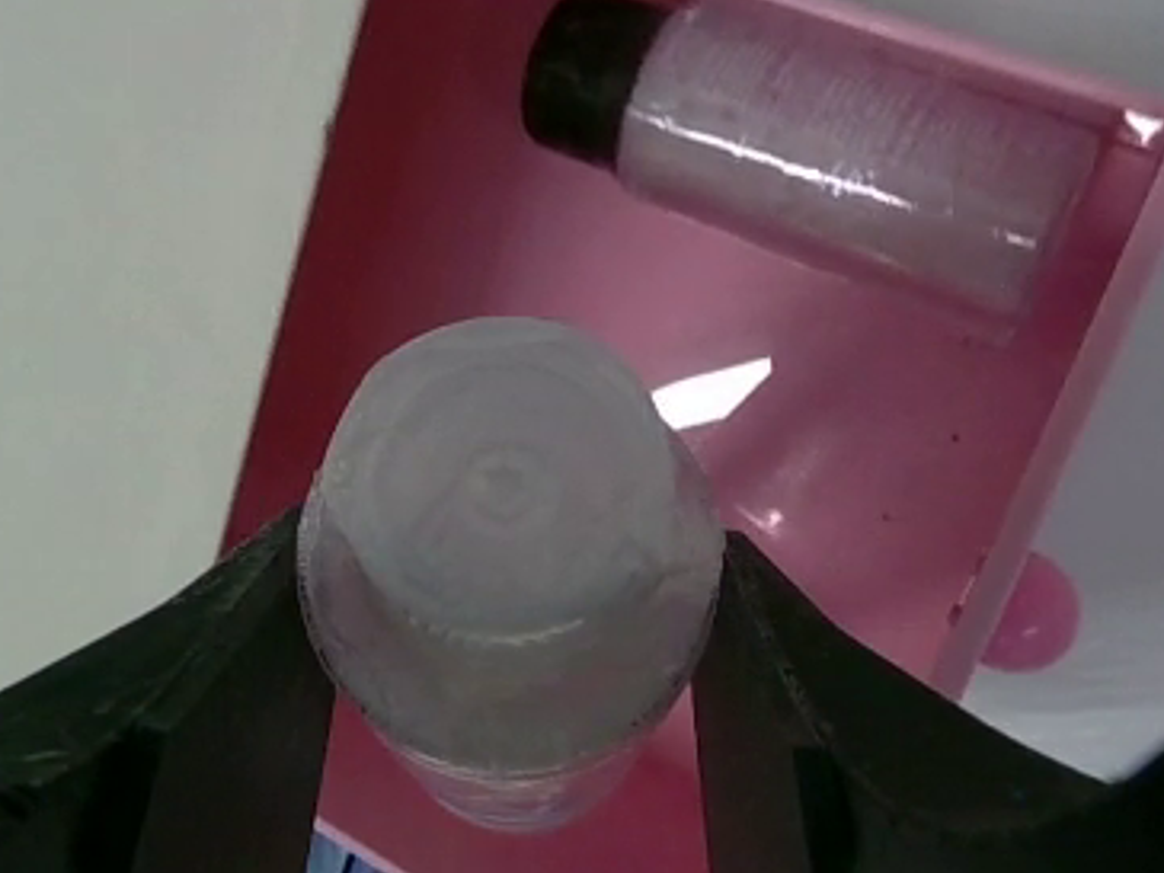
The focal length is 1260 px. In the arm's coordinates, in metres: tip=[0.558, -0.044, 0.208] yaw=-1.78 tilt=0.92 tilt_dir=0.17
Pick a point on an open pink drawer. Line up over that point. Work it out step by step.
Open pink drawer: at (890, 423)
Where the gripper would land: (865, 440)
Offset right in the image ≈ 0.006 m
Offset up in the image ≈ 0.004 m
Image right, in the arm's axes = (cos(yaw), sin(yaw)) = (cos(-1.78), sin(-1.78)) = (-0.208, -0.978)
Image up, in the arm's axes = (-sin(yaw), cos(yaw)) = (0.978, -0.208)
Move = offset right × image right + offset up × image up = 0.006 × (-0.208, -0.978) + 0.004 × (0.978, -0.208) = (0.003, -0.007) m
Goal = tip + move = (0.558, -0.044) + (0.003, -0.007) = (0.561, -0.051) m
Length of the move = √(0.003² + (-0.007)²) = 0.008 m
Lined up before moving (within 0.02 m)? 0.008 < 0.02, so yes
